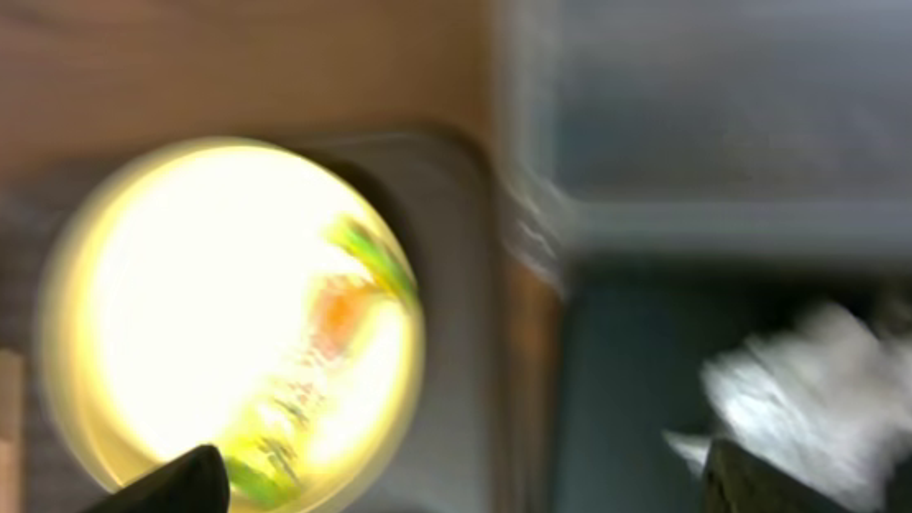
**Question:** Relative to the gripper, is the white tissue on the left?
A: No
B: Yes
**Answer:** A

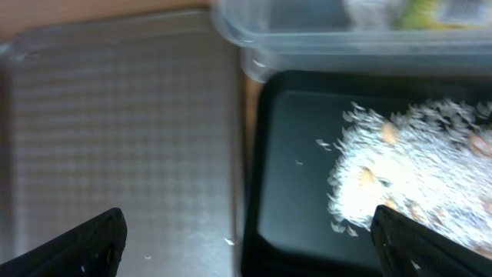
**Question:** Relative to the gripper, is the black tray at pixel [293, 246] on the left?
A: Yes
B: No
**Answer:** B

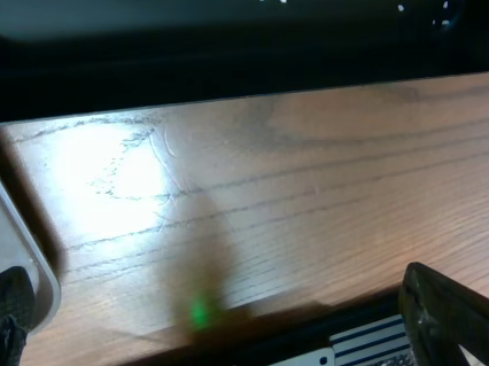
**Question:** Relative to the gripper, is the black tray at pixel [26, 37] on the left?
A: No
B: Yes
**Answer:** B

